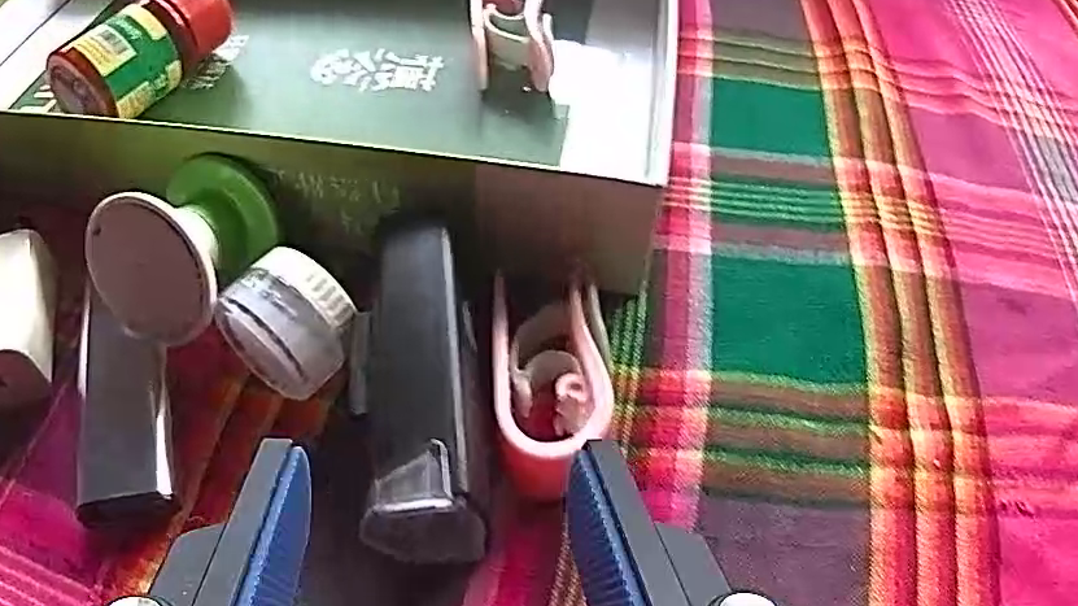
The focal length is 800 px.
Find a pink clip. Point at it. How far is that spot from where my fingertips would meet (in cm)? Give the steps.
Where the fingertips would meet: pixel (437, 483), depth ≈ 12.9 cm
Pink clip: pixel (511, 26), depth ≈ 23.0 cm
Ahead = object depth - fingertip depth = 23.0 - 12.9 = 10.1 cm
Right of the fingertips ≈ 2.3 cm
Down from the fingertips ≈ -10.7 cm
Total distance = √(ahead² + right² + down²) = √(10.1² + 2.3² + (-10.7)²) = 14.9 cm
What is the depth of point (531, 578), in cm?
13.7
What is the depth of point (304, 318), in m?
0.15
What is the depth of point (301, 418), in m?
0.16
